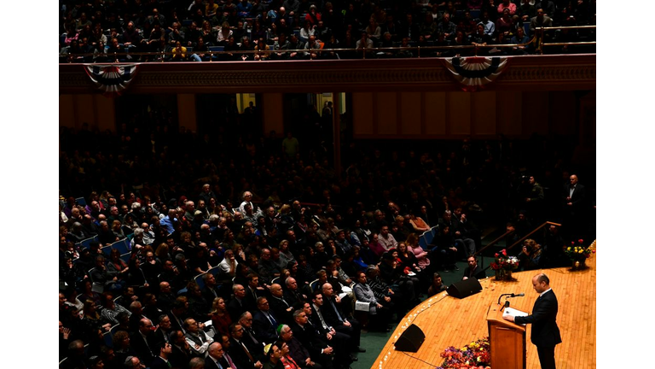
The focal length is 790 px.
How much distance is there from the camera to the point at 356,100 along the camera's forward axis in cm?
2205

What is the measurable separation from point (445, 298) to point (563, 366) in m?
2.79

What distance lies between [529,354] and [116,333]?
5.11 metres

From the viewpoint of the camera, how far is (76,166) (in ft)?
62.0

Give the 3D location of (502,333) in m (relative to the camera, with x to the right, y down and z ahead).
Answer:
(1.98, 1.68, 8.93)

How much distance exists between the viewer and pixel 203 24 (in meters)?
19.0

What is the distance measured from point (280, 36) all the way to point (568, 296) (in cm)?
869

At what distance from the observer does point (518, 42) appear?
15.9m

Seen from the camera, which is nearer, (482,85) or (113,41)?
(482,85)

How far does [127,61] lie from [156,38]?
1.04 metres

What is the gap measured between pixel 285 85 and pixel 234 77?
1.21 metres

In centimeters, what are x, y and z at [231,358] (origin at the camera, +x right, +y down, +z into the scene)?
(-116, 210, 955)

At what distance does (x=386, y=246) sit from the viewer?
45.2ft

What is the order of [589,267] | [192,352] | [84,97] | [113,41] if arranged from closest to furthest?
[192,352] → [589,267] → [113,41] → [84,97]

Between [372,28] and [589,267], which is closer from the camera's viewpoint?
[589,267]

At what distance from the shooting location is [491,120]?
819 inches

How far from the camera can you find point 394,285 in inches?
492

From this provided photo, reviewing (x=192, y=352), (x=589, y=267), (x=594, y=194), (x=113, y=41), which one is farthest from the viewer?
(x=113, y=41)

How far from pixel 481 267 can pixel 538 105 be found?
316 inches

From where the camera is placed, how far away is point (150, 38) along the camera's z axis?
19.1 m

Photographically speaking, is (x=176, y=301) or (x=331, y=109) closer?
(x=176, y=301)

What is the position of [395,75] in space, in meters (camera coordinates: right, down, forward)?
(1.42, -2.28, 16.55)

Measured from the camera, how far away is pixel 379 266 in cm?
1272
